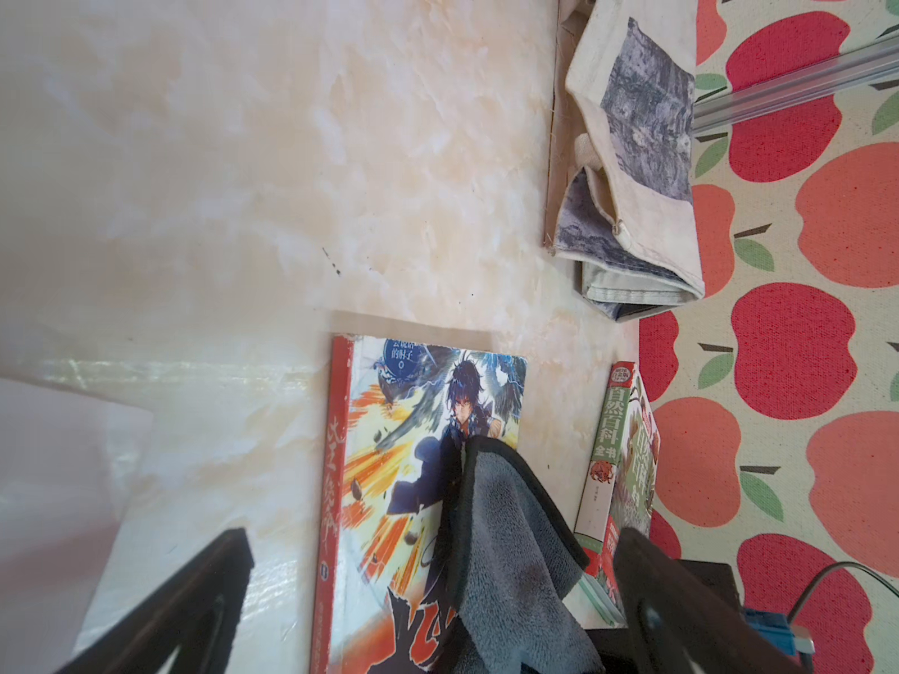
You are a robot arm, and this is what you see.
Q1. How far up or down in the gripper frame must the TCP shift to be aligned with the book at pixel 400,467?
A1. down: 5.6 cm

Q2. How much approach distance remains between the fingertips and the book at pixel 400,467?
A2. 7.9 cm

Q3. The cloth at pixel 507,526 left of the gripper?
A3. no

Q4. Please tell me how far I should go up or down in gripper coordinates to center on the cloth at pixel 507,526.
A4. down: 10.1 cm

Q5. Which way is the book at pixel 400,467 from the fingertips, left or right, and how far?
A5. left: 1.6 cm

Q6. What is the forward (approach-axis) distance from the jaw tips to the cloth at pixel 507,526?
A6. 8.1 cm

